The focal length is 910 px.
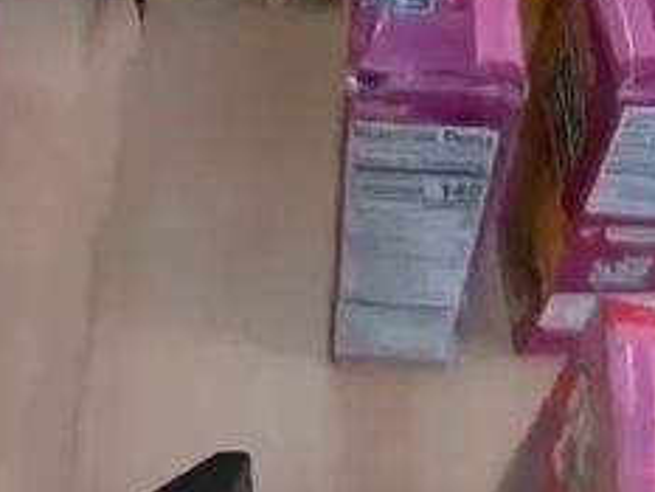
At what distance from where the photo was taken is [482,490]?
274 millimetres

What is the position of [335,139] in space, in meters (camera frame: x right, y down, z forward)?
(0.004, -0.042, 0.366)

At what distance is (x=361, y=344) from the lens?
0.964 feet

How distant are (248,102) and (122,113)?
22.3 cm

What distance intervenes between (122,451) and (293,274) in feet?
0.285

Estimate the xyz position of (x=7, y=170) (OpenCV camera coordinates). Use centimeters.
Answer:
(-18.5, -4.3, 54.5)

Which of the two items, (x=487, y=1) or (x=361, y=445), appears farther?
(x=361, y=445)

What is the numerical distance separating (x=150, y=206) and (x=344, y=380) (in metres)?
0.102

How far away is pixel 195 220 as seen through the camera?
33.9cm

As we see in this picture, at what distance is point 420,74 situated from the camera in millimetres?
212

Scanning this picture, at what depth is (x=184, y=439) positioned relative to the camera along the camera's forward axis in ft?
0.928

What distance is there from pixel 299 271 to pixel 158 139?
0.084 metres

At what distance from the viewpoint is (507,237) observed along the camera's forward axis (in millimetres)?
321

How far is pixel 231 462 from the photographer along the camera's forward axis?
10.1cm

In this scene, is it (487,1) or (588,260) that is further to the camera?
(588,260)

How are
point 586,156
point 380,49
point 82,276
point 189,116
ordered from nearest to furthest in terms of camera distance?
point 380,49
point 586,156
point 189,116
point 82,276

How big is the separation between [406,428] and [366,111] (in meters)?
0.116

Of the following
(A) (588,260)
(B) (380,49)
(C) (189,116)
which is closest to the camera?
(B) (380,49)

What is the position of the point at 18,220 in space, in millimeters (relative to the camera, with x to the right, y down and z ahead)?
(-172, -13, 523)

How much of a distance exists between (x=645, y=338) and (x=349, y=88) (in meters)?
0.089

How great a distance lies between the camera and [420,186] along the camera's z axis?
23.4 centimetres

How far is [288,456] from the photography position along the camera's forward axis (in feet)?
0.920

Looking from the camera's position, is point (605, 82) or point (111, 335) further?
point (111, 335)
